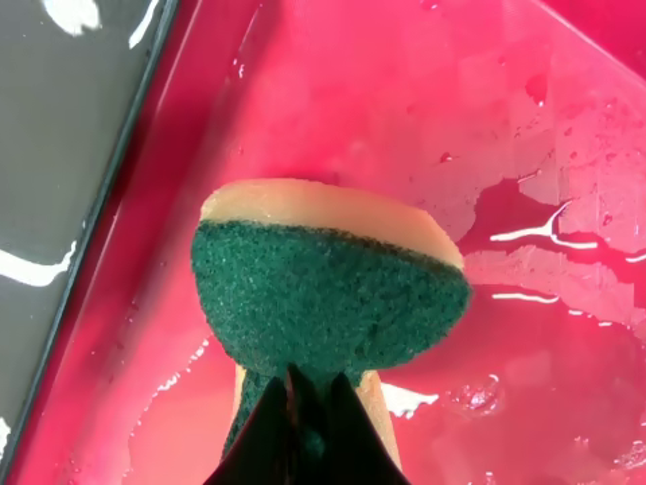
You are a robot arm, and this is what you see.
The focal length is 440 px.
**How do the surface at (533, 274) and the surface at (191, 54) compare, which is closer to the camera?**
The surface at (191, 54)

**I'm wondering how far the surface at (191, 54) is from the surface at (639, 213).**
About 13.7 centimetres

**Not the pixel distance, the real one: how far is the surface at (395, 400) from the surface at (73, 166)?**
About 12.5 centimetres

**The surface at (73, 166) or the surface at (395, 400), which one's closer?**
The surface at (73, 166)

